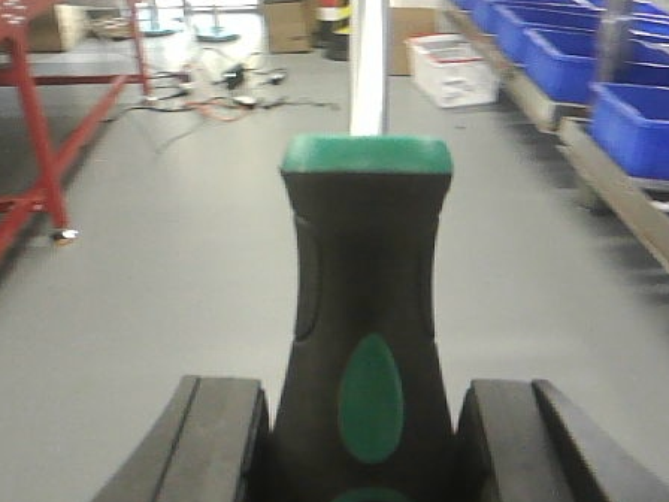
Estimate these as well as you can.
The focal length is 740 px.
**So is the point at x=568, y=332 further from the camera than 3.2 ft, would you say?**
Yep

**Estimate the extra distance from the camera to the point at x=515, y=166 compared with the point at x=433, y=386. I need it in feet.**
9.0 ft

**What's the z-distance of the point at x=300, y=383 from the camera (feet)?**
0.3 ft

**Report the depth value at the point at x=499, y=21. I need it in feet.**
9.8 ft

